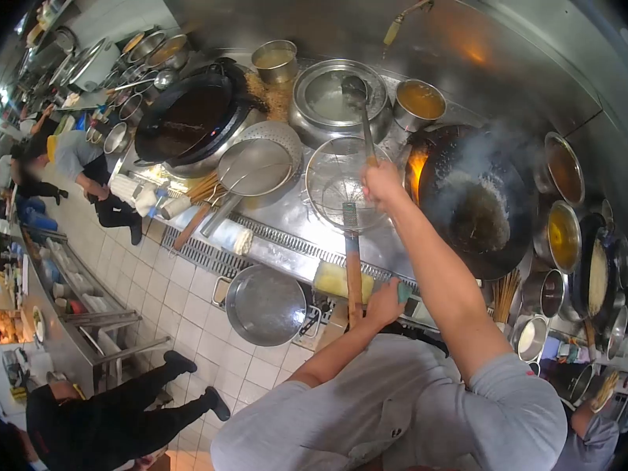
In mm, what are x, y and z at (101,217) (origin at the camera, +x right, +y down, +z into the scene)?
(-1460, -125, 1167)

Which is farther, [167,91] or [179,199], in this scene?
[167,91]

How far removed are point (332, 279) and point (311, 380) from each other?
11.94 inches

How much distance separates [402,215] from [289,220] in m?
0.462

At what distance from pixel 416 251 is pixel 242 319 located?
772 mm

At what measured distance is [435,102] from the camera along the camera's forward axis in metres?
0.696

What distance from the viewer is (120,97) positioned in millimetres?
858

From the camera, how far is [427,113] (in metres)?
0.686

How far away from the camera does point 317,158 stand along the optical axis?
811 mm

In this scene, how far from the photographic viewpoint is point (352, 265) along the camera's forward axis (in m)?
0.665

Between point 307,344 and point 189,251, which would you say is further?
point 189,251

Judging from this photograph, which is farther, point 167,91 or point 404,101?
point 167,91

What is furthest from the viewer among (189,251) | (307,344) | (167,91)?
(189,251)

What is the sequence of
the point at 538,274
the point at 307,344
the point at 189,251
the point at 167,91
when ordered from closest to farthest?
the point at 538,274, the point at 167,91, the point at 307,344, the point at 189,251

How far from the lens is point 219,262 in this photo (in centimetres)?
153.7

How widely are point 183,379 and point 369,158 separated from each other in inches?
72.97

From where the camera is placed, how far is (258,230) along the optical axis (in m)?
0.806

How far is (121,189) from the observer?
0.825 metres

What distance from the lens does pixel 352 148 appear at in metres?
0.697

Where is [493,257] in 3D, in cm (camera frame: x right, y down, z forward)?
(58.0, 7.3, 62.2)

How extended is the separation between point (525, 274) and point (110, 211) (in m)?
2.299

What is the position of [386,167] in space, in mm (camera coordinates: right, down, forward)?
(140, -132, 440)

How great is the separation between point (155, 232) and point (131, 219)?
0.259 m
